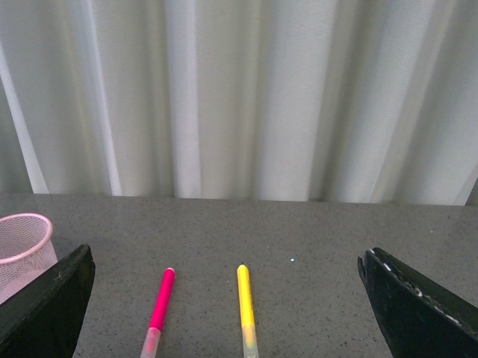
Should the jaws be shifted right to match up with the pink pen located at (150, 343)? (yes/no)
no
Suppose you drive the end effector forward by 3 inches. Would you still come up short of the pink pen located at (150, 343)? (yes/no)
yes
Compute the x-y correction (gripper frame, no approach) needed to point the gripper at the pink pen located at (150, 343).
left by 2.4 inches and down by 10.3 inches
